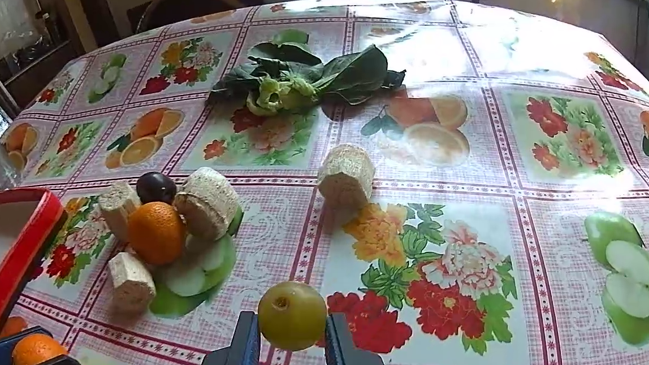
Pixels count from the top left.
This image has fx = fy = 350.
**Question:** If this photo were rotated 90 degrees counterclockwise, would the yellow-green fruit @ (x=291, y=308) be above or below the dark fruit @ (x=153, y=186)?
**Answer:** above

**Question:** If this image were projected onto a thin translucent screen, which side of the dark fruit @ (x=153, y=186) would the yellow-green fruit @ (x=291, y=308) seem to be on, left or right, to someone standing beside the projector?
**Answer:** right

